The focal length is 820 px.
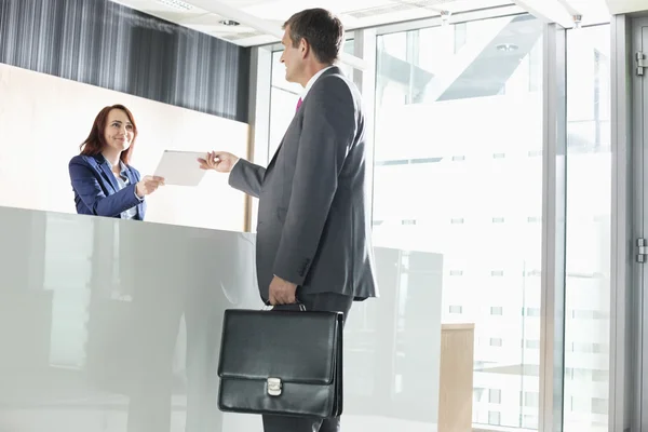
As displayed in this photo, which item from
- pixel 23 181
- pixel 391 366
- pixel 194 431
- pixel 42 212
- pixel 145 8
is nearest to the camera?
pixel 42 212

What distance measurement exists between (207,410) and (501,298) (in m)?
3.11

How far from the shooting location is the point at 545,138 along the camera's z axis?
499 cm

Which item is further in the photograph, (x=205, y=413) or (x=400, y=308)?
(x=400, y=308)

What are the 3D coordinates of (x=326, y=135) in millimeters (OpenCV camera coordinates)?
(7, -203, 2074)

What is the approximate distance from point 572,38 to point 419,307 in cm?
256

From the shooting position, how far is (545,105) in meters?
5.01

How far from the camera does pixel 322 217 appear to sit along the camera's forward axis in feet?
6.72

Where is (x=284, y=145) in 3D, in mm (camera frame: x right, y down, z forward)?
(-105, -188, 2180)

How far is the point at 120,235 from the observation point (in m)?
2.08

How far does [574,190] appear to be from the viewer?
4.98 meters

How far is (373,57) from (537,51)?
1.22m

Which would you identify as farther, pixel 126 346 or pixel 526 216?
pixel 526 216

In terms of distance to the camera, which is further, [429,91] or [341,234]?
[429,91]

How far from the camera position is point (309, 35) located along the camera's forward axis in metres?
2.21

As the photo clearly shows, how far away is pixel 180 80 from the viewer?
19.3ft

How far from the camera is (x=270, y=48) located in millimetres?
6391

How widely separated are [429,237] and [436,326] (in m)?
1.99

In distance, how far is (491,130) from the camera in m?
5.29

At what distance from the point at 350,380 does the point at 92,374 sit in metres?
1.18

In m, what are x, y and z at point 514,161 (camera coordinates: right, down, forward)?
(1.20, -0.34, 5.19)

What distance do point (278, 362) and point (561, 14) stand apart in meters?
3.54

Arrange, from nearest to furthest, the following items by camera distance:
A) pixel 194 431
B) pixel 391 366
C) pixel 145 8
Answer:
pixel 194 431 → pixel 391 366 → pixel 145 8
